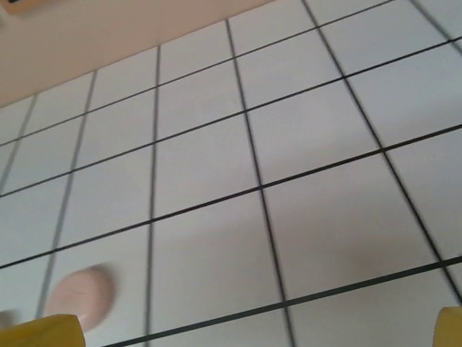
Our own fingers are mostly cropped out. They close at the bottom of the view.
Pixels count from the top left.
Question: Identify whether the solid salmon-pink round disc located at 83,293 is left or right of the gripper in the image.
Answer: left

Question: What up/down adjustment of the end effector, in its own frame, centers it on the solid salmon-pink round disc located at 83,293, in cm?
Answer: 10.6 centimetres down

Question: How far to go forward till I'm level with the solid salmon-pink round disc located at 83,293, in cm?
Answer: about 13.5 centimetres

